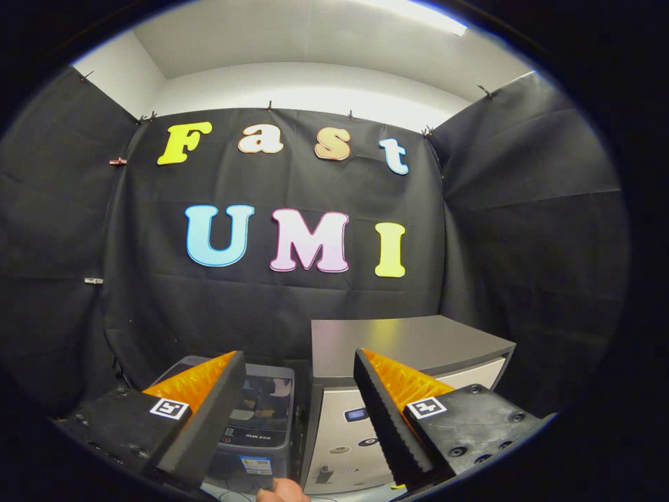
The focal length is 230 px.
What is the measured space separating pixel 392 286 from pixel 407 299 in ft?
0.380

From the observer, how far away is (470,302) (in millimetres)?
974

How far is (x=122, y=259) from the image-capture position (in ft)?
2.418

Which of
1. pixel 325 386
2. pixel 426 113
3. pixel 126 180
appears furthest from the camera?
pixel 426 113

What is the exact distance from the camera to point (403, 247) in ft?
3.688

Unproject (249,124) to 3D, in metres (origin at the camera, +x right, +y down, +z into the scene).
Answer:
(-0.432, -0.810, 1.009)

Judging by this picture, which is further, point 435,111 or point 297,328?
point 435,111

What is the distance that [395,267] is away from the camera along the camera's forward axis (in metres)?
1.101

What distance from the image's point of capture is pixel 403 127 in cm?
125.7

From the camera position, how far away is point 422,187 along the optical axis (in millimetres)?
1186

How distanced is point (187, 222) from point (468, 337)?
1104mm

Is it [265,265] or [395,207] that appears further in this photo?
[395,207]

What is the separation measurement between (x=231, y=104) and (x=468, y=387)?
62.45 inches

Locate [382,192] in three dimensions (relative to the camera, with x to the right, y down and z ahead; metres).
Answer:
(0.256, -0.348, 1.146)

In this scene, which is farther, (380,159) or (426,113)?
(426,113)

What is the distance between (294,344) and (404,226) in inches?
33.38

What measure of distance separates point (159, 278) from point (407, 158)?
4.911 ft

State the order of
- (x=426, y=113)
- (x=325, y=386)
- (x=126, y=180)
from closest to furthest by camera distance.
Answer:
(x=325, y=386)
(x=126, y=180)
(x=426, y=113)

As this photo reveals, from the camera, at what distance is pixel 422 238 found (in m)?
1.143

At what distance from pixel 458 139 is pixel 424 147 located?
1.001ft

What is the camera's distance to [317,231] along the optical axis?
3.372ft

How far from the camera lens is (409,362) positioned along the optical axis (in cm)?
29.0

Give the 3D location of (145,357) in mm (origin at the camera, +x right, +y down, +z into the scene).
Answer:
(-899, 596, 702)
